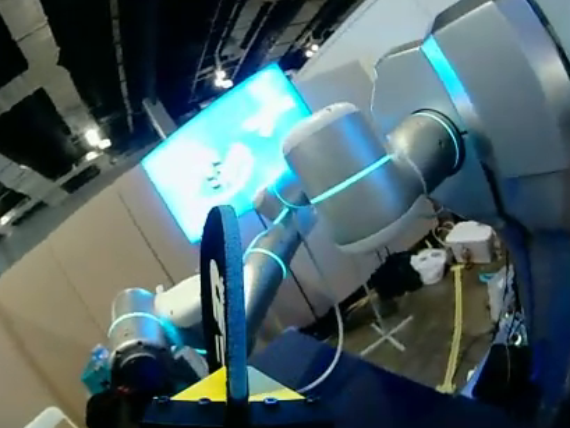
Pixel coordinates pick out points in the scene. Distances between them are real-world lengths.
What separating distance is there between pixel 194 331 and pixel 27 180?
726.4 cm

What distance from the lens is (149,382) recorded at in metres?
0.29

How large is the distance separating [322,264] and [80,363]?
2.22 meters

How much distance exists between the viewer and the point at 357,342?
193.0cm

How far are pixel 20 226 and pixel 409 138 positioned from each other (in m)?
8.94

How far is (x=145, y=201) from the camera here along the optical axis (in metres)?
1.97

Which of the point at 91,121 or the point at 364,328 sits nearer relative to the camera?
the point at 364,328

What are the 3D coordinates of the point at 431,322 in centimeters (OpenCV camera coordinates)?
(100.2, 67.6, 170.1)

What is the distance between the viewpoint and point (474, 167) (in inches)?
17.57

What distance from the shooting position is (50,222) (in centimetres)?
598.8

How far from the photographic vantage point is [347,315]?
2.34 m

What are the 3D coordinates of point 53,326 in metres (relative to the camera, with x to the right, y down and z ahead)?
(-1.875, 0.873, 1.725)

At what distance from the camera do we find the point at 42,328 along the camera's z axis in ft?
5.55

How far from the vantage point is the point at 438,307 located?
5.908 feet

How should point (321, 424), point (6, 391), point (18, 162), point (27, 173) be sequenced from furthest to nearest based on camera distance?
point (27, 173)
point (18, 162)
point (6, 391)
point (321, 424)

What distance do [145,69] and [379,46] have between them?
4.83 meters

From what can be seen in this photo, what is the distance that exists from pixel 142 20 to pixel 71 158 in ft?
12.32

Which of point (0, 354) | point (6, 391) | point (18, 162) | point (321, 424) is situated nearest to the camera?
point (321, 424)

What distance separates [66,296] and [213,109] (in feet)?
5.93

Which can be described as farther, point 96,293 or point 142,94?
point 142,94

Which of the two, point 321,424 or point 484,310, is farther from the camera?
point 484,310

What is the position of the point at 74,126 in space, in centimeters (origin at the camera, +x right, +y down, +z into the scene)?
(-432.0, -206.1, 490.7)

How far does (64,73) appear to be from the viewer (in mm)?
3642
